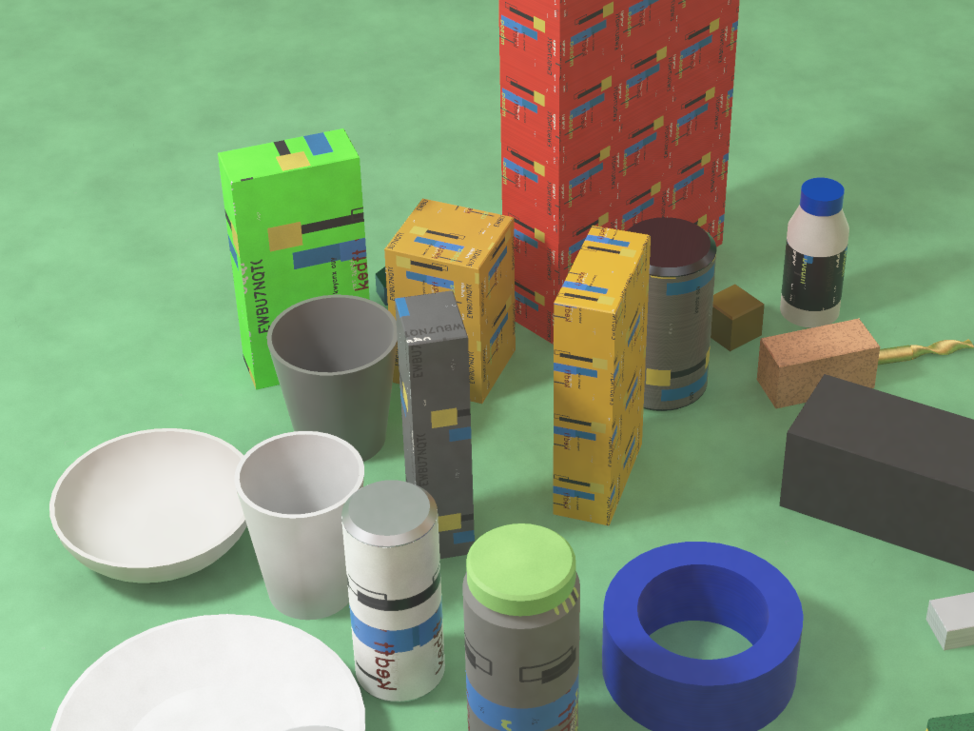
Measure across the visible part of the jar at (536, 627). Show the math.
True span ≈ 6.0 cm
Edge pixels: (464, 627), (578, 627)
Span in pixels = 578 − 464 = 114 px
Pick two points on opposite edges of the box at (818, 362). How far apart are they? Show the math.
True span ≈ 8.5 cm
Edge pixels: (757, 375), (879, 350)
Span in pixels = √((879 − 757)² + (375 − 350)²) = 125 px
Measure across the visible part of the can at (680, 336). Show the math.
True span ≈ 13.1 cm
Edge pixels: (668, 217), (688, 404)
Span in pixels = √((688 − 668)² + (404 − 217)²) = 188 px
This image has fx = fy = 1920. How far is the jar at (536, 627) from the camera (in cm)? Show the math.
Depth = focal length × true span ÷ span in pixels = 1920 × 6.0 ÷ 114 = 101.1 cm
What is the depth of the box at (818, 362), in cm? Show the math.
Depth = focal length × true span ÷ span in pixels = 1920 × 8.5 ÷ 125 = 130.6 cm
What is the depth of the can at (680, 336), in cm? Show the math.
Depth = focal length × true span ÷ span in pixels = 1920 × 13.1 ÷ 188 = 133.8 cm
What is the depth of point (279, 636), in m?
1.137
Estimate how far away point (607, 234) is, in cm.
119.0
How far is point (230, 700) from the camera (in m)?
1.121
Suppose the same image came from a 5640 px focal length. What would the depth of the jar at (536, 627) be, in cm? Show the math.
Depth = focal length × true span ÷ span in pixels = 5640 × 6.0 ÷ 114 = 296.8 cm
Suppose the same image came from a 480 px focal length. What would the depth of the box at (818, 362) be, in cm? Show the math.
Depth = focal length × true span ÷ span in pixels = 480 × 8.5 ÷ 125 = 32.6 cm
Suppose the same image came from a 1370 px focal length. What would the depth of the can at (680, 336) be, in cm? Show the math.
Depth = focal length × true span ÷ span in pixels = 1370 × 13.1 ÷ 188 = 95.5 cm
